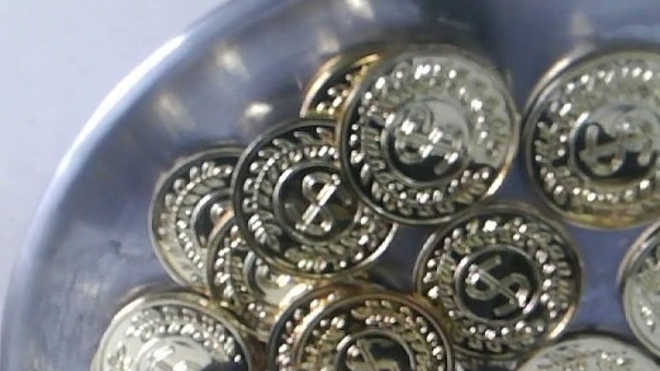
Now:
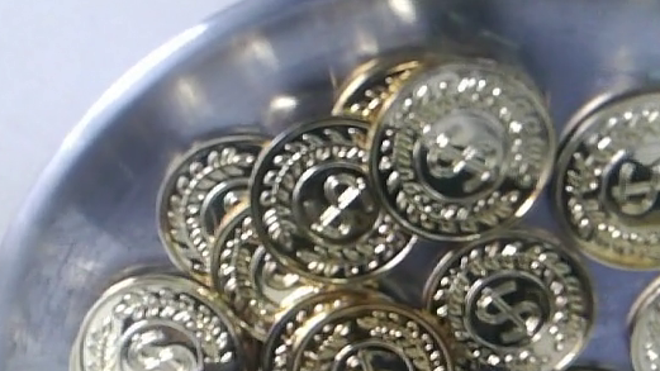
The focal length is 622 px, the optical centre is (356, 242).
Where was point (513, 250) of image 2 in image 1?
[494, 225]
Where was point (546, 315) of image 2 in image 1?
[535, 285]
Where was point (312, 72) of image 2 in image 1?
[279, 77]
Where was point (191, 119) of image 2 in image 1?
[173, 134]
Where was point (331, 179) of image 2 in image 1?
[307, 178]
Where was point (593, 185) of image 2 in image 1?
[561, 152]
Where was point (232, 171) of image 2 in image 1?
[214, 183]
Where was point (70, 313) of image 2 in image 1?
[83, 338]
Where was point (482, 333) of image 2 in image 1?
[474, 310]
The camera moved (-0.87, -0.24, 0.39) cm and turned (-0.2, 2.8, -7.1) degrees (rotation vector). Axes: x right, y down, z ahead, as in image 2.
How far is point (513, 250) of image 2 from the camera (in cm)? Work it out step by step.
Same point in image 1: (494, 225)
Lens distortion: small
Without the rotation = (494, 225) rotated by (0.2, -2.8, 7.1) degrees = (464, 238)
Shift in x = 464 − 513 = -49 px
Pixels from centre = 464 − 356 = 108 px
Depth = (focal length × move right − pixels from centre × move ahead) ÷ shift = (622 × (-0.87) − 108 × 0.39) ÷ (-49) = (-541.14 − 42.12) ÷ (-49) = -583.26 ÷ (-49) = 11.9 cm
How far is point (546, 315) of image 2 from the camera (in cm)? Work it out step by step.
Same point in image 1: (535, 285)
Lens distortion: small
Without the rotation = (535, 285) rotated by (0.2, -2.8, 7.1) degrees = (496, 302)
Shift in x = 496 − 546 = -50 px
Pixels from centre = 496 − 356 = 140 px
Depth = (focal length × move right − pixels from centre × move ahead) ÷ shift = (622 × (-0.87) − 140 × 0.39) ÷ (-50) = (-541.14 − 54.6) ÷ (-50) = -595.74 ÷ (-50) = 11.9 cm
